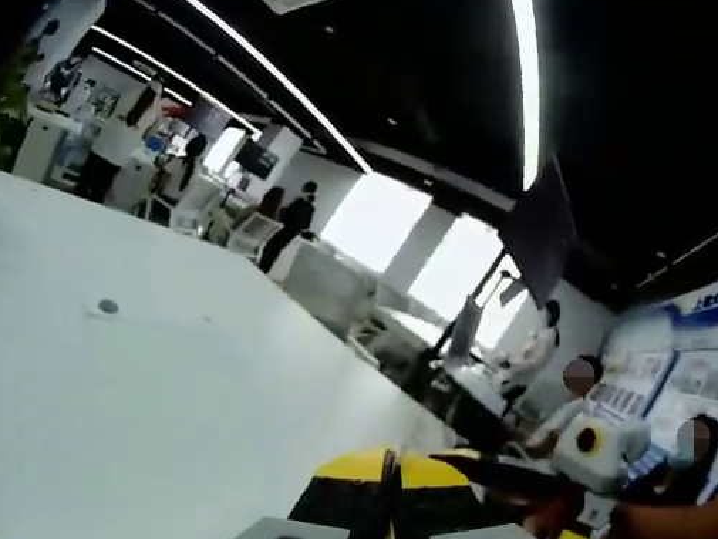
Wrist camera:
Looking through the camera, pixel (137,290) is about 44.8 cm away.
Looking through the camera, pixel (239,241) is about 298.3 cm away.
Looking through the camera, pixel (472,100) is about 247.9 cm away.
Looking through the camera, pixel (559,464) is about 19.1 cm away.
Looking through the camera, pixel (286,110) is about 522.8 cm away.
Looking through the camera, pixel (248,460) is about 27.6 cm away.
